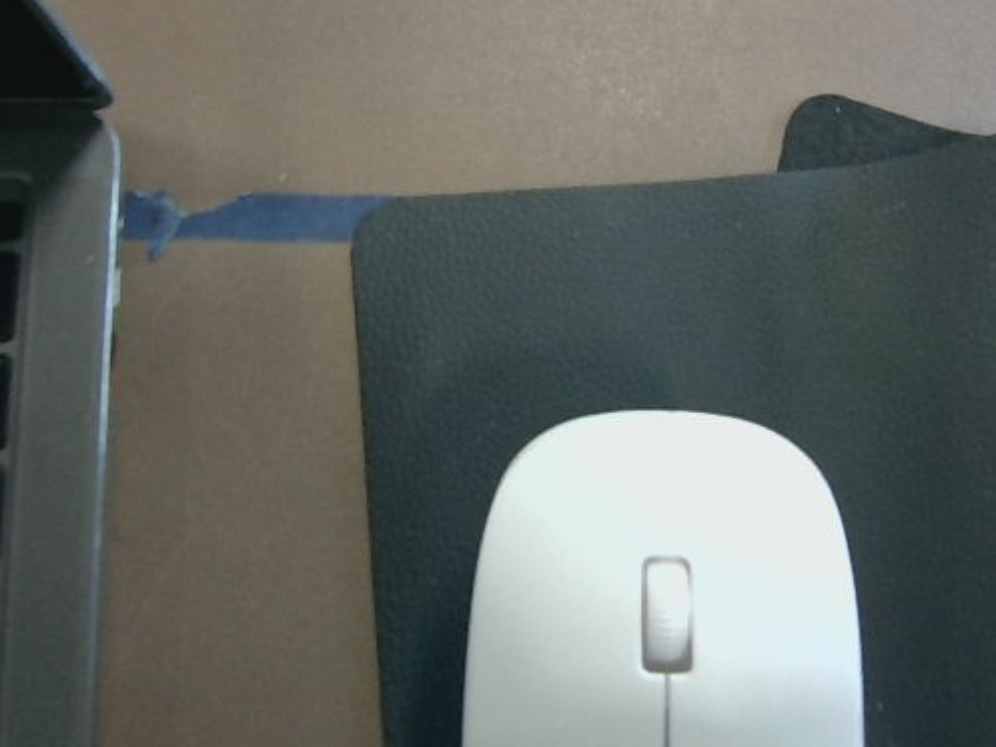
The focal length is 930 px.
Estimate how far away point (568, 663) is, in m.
0.12
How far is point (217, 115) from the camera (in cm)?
18.7
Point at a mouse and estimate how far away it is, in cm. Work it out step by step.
Pixel: (664, 619)
Edge pixels: (473, 594), (854, 594)
Apparent span = 854 - 473 = 381 px
Actual span: about 5.3 cm
Depth = focal length * actual span / apparent span = 930 * 5.3 / 381 = 12.9 cm
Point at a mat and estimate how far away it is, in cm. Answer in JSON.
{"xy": [906, 341], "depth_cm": 18.9}
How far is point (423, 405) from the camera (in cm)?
17.8
